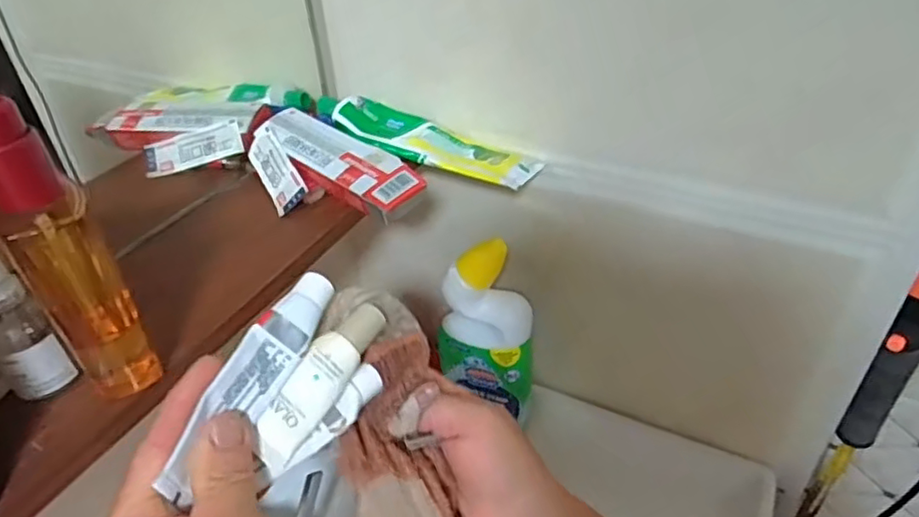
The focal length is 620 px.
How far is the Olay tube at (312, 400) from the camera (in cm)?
29.2
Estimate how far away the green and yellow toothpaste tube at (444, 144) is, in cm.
50.4
